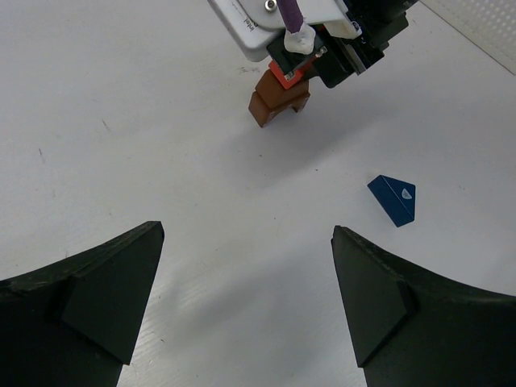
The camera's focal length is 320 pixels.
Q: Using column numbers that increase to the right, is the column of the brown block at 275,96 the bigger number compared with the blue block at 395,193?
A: no
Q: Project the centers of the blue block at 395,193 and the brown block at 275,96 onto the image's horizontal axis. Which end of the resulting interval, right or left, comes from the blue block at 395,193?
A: right
